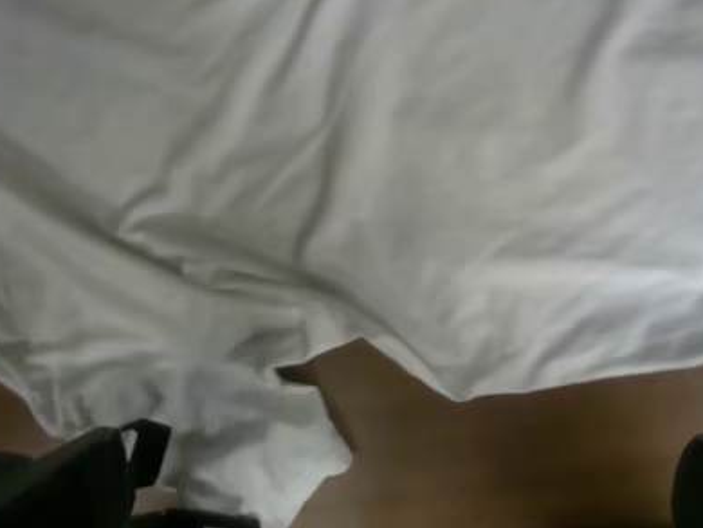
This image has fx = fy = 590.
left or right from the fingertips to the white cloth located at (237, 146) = left
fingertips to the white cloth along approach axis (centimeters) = 28
